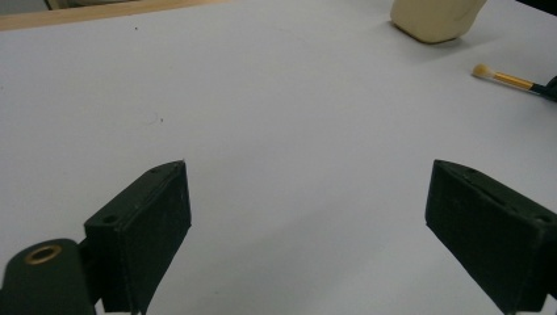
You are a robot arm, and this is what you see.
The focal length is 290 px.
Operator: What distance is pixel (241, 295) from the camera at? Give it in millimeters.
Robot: ~143 mm
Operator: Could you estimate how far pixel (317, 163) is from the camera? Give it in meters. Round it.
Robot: ~0.21 m
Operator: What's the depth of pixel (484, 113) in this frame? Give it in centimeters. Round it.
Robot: ~26 cm
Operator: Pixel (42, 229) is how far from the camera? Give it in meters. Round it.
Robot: ~0.16 m
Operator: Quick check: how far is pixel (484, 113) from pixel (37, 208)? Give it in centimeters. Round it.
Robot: ~35 cm
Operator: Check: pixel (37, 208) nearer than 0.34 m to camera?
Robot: Yes
